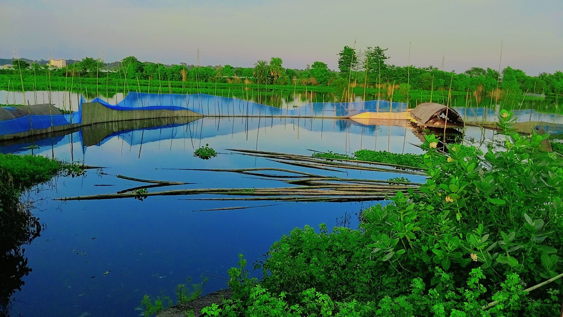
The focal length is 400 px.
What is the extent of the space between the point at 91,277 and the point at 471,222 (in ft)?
13.9

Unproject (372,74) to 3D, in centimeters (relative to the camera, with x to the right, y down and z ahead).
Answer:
(1007, -935, 4391)

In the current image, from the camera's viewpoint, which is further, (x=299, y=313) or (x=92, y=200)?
(x=92, y=200)

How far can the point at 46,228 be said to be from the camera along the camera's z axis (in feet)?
20.3

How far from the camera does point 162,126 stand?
18750 millimetres

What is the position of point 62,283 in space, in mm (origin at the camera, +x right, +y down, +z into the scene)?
(-2561, 1465, 4637)

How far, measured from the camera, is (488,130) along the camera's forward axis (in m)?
20.5

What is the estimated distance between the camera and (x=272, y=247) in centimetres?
348

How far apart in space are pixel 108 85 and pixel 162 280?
36292mm

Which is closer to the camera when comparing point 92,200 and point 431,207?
point 431,207

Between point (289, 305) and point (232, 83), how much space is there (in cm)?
4442

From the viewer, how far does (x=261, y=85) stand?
4600 cm

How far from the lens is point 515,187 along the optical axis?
8.85 feet

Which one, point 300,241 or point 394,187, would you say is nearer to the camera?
point 300,241

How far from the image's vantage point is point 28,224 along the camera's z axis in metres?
6.21

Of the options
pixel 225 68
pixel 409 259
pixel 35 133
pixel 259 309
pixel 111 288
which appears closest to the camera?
pixel 259 309

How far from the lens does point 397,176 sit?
9734mm

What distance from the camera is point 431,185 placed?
2.92 m

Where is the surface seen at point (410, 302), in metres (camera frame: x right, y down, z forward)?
(0.84, 0.94, 2.59)

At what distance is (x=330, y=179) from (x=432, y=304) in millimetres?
6382

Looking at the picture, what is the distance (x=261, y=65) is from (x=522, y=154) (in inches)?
2042

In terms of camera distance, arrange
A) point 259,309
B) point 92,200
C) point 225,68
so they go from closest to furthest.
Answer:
point 259,309 → point 92,200 → point 225,68

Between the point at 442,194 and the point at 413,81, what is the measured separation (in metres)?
47.0
